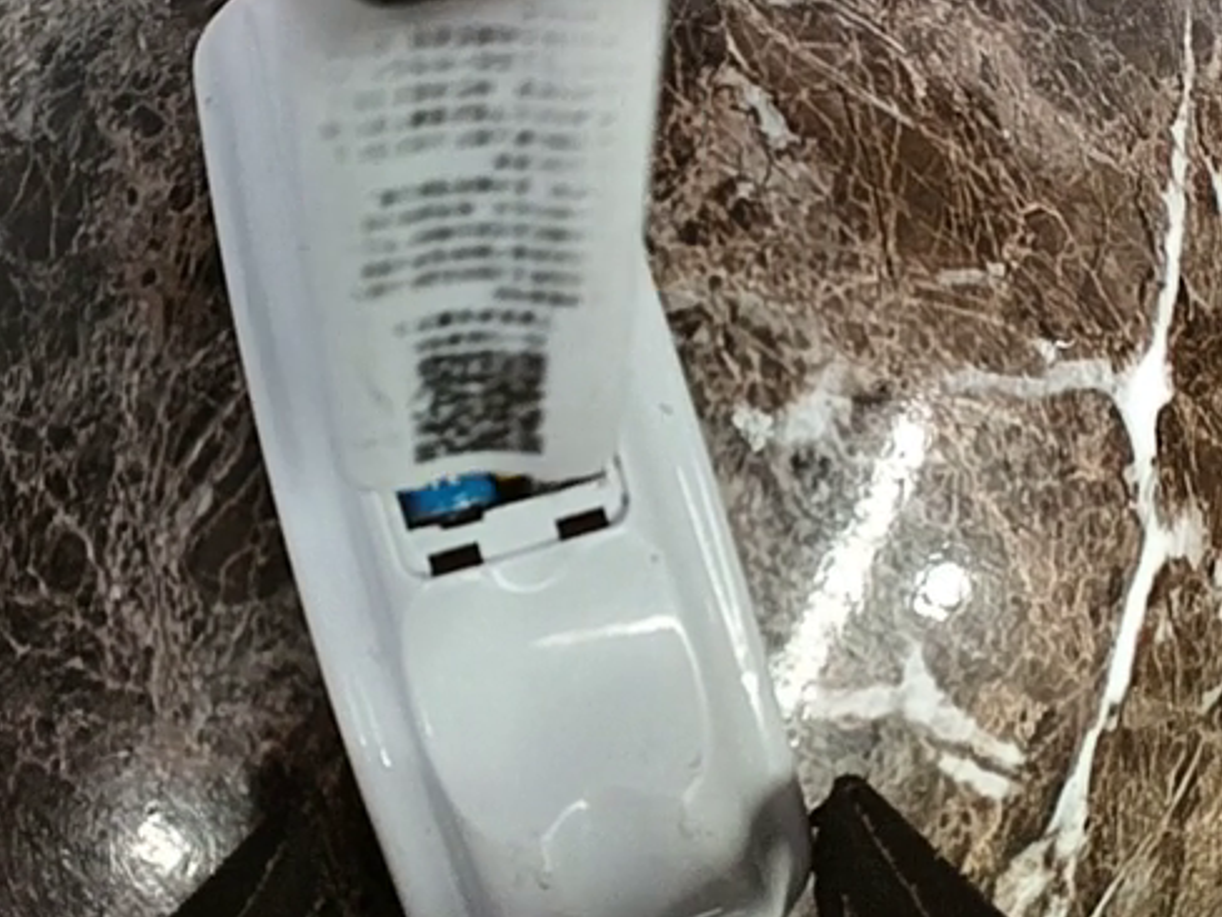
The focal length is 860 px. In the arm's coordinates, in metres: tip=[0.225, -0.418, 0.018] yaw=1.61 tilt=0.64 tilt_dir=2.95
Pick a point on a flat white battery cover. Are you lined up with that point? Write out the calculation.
Flat white battery cover: pixel (482, 196)
Going straight down, the gripper lands at: (580, 830)
Gap right in the picture ~ -0.014 m
Gap up in the picture ~ 0.056 m
Picture right, in the arm's axes = (cos(yaw), sin(yaw)) = (cos(1.61), sin(1.61)) = (-0.039, 0.999)
Picture up, in the arm's axes = (-sin(yaw), cos(yaw)) = (-0.999, -0.039)
Move = gap right * picture right + gap up * picture up = -0.014 * (-0.039, 0.999) + 0.056 * (-0.999, -0.039) = (-0.055, -0.016) m
Target = tip + move = (0.225, -0.418) + (-0.055, -0.016) = (0.170, -0.434) m
Length of the move = sqrt((-0.055)**2 + (-0.016)**2) = 0.057 m
Lined up (within 0.02 m)? 0.057 >= 0.02, so no
